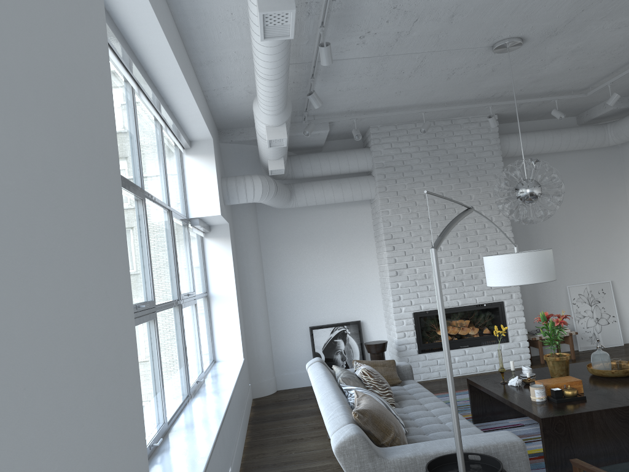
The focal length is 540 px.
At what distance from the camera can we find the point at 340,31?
13.1ft

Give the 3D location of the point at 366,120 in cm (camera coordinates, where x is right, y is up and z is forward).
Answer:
(63, 139, 659)

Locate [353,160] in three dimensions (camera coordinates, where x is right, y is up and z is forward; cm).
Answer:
(50, 96, 692)

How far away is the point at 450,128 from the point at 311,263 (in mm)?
2508

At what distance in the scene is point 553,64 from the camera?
17.5 feet

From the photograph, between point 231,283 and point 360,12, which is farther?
point 231,283

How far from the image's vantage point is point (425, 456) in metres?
2.72

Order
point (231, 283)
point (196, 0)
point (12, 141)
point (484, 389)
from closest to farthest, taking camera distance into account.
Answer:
point (12, 141)
point (196, 0)
point (484, 389)
point (231, 283)

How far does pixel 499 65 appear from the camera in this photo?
516 cm

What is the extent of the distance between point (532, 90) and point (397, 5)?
3.08 meters

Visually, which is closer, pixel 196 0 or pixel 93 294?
pixel 93 294

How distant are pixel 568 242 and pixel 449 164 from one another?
2.16 metres

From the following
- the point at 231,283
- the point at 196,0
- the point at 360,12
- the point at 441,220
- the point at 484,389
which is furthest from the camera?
the point at 441,220

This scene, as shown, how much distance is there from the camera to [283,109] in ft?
13.8

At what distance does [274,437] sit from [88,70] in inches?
167

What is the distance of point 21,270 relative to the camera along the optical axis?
1.02 meters

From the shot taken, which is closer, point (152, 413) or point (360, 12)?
point (360, 12)

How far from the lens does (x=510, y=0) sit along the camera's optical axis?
383cm

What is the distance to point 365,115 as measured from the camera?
20.1 feet

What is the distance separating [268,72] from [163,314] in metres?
19.6

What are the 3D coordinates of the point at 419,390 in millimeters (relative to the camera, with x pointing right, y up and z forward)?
(882, -1294, 4563)

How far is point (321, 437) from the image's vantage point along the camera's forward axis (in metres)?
4.93

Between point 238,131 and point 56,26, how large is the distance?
4.98 metres
